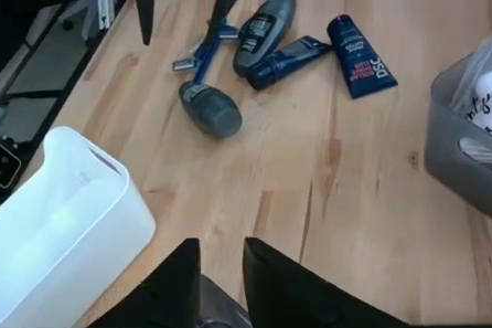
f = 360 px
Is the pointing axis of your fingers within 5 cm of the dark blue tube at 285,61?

no

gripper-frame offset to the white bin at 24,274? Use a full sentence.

Seen from the gripper's frame, the fingertips reach the white bin by moving 19.0 cm to the left, 15.5 cm down and 23.0 cm forward.

